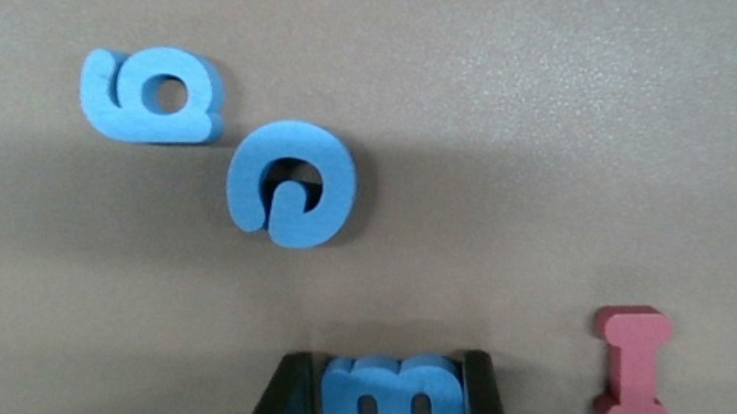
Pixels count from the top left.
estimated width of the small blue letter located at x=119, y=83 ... 2.3 centimeters
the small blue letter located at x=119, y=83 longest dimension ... 3.4 centimeters
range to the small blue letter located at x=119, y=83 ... 14.4 centimeters
